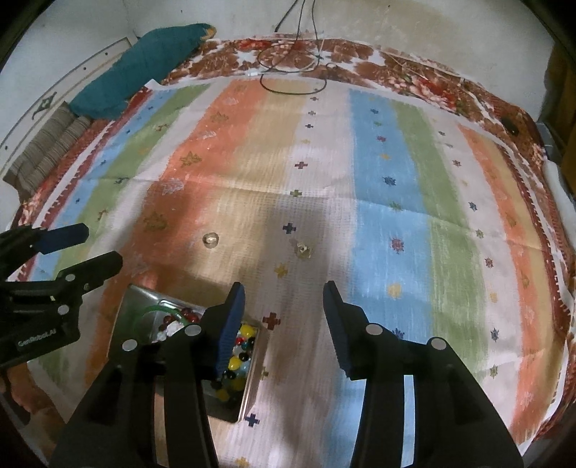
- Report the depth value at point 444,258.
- That's 9.8 inches.
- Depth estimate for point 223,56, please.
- Somewhere near 22.8 inches.
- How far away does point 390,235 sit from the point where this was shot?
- Estimated at 10.4 inches.
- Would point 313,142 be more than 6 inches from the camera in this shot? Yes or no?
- Yes.
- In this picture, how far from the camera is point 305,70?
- Approximately 20.7 inches.
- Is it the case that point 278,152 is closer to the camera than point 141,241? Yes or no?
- No.
